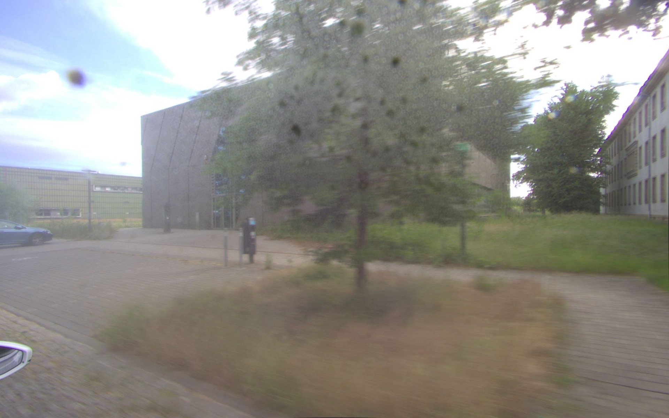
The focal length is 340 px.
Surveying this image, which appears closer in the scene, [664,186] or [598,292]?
[598,292]

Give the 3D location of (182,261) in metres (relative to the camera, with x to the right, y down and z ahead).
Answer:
(-5.01, 1.46, 11.25)

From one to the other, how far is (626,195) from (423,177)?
50638 mm

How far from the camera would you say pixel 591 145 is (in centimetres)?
3982

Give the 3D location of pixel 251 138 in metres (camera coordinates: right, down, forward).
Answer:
(-1.14, -1.01, 4.67)

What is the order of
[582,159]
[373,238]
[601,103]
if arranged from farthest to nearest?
[582,159]
[373,238]
[601,103]

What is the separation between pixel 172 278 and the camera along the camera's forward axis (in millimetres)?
8547

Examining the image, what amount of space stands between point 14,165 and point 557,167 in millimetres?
89886

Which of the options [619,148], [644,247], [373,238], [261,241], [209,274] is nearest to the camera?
[373,238]

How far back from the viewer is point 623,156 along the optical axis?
44055 mm

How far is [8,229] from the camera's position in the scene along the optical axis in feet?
56.1

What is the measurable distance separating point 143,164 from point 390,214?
30.6 meters

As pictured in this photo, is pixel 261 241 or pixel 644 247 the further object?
pixel 261 241

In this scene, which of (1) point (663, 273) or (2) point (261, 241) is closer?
(1) point (663, 273)

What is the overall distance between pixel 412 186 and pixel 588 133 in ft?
147

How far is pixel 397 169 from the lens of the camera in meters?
3.99

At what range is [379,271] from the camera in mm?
7830

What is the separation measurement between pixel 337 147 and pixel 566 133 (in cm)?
4345

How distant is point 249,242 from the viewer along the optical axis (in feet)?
34.0

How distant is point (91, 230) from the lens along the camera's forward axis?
2193 cm

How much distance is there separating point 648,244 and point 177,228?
95.7ft

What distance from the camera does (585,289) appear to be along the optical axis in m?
6.34

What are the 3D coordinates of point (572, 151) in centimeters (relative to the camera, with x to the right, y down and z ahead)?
(2763, -717, 3972)
